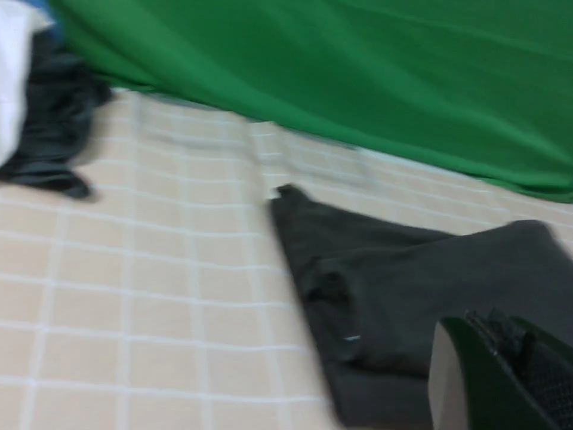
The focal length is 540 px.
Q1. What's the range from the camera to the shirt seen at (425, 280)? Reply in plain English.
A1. The shirt seen at (425, 280) lies at roughly 46 cm from the camera.

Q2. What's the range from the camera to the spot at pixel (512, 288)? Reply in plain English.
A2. The spot at pixel (512, 288) lies at roughly 50 cm from the camera.

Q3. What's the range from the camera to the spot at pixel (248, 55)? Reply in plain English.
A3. The spot at pixel (248, 55) lies at roughly 63 cm from the camera.

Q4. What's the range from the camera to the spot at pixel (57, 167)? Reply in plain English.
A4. The spot at pixel (57, 167) lies at roughly 43 cm from the camera.

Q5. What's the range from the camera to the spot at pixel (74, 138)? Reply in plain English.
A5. The spot at pixel (74, 138) lies at roughly 47 cm from the camera.

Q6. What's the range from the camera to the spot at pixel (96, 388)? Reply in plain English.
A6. The spot at pixel (96, 388) lies at roughly 30 cm from the camera.

